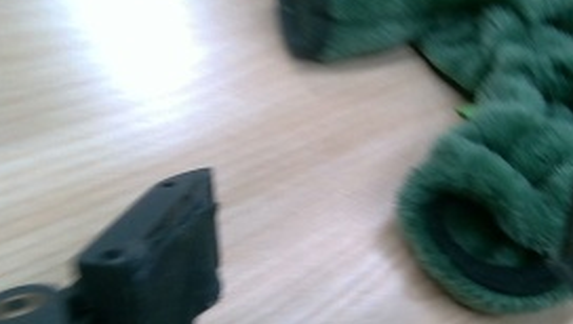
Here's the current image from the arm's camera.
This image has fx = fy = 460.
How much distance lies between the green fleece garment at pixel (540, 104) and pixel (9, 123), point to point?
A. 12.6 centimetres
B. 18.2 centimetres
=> B
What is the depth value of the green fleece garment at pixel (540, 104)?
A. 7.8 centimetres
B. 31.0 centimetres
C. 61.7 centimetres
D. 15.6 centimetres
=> D
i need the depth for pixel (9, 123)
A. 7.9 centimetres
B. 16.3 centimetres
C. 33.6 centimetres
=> B
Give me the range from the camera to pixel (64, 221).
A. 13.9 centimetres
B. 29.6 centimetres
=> A
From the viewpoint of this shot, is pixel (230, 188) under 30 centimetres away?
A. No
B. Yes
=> B
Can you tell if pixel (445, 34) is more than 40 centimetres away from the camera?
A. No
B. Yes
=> A
